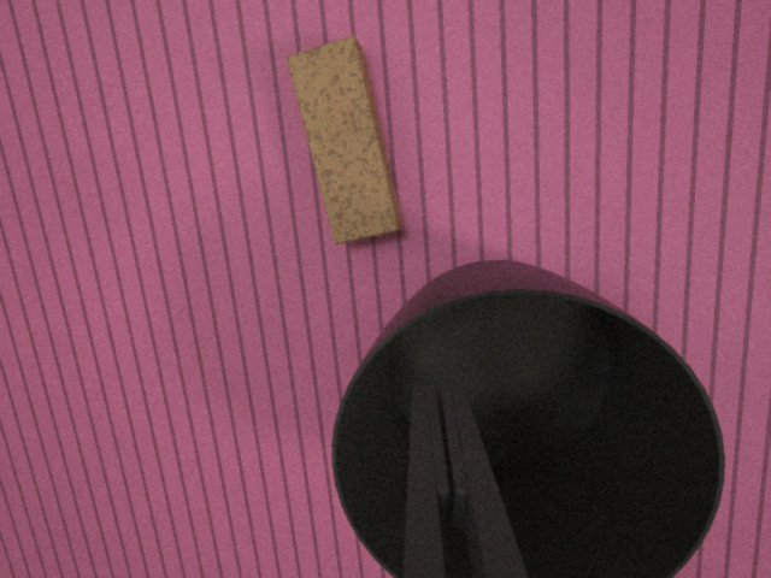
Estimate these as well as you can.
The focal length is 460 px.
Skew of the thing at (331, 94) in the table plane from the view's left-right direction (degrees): 77
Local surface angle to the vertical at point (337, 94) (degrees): 90
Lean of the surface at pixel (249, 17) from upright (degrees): 90
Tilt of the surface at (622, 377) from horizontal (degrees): 84
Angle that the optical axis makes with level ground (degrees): 74
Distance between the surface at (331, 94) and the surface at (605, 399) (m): 0.18
